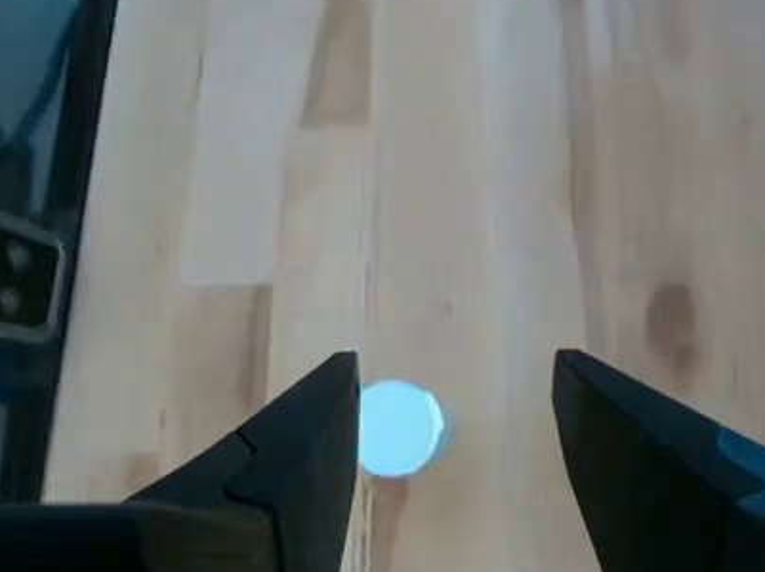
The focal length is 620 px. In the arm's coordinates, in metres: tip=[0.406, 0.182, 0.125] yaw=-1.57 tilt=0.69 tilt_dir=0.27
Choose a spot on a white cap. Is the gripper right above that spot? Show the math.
White cap: at (399, 429)
Going straight down, the gripper lands at: (509, 421)
Offset right in the image ≈ -0.028 m
Offset up in the image ≈ -0.006 m
Image right, in the arm's axes = (cos(yaw), sin(yaw)) = (cos(-1.57), sin(-1.57)) = (0.001, -1.000)
Image up, in the arm's axes = (-sin(yaw), cos(yaw)) = (1.000, 0.001)
Move = offset right × image right + offset up × image up = -0.028 × (0.001, -1.000) + (-0.006) × (1.000, 0.001) = (-0.006, 0.028) m
Goal = tip + move = (0.406, 0.182) + (-0.006, 0.028) = (0.400, 0.210) m
Distance to move = √((-0.006)² + 0.028²) = 0.029 m
Lined up (within 0.02 m)? 0.029 ≥ 0.02, so no
